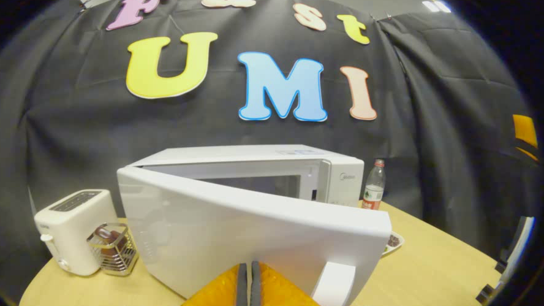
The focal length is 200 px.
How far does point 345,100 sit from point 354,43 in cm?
46.8

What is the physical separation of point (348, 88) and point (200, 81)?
2.134 feet

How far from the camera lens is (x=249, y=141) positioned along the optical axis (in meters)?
0.686

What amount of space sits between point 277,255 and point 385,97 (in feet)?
3.622

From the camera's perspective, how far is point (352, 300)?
11.3 centimetres

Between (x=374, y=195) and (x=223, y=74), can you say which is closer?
(x=374, y=195)

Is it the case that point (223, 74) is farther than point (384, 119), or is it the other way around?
point (384, 119)

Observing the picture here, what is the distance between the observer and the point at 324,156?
1.204 feet

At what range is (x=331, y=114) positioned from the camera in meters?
0.797

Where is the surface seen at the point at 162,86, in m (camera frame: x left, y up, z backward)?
(0.364, 0.272, -0.564)

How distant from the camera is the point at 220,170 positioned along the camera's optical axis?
30.2 cm

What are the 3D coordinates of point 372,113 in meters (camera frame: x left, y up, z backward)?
(-0.511, 0.235, -0.883)

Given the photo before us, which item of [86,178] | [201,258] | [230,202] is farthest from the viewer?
[86,178]

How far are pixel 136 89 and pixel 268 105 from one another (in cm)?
48.0

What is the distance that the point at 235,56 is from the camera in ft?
2.169

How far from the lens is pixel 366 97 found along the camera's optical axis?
87.5cm

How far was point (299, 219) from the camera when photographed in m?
0.126

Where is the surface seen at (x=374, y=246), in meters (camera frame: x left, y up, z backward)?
(-0.071, -0.067, -0.104)

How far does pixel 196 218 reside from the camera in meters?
0.164

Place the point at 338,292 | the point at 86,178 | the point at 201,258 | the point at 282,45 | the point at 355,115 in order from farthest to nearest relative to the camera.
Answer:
the point at 355,115, the point at 282,45, the point at 86,178, the point at 201,258, the point at 338,292

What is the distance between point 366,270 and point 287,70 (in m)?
0.785

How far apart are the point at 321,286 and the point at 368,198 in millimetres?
572

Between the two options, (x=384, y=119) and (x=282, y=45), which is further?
(x=384, y=119)
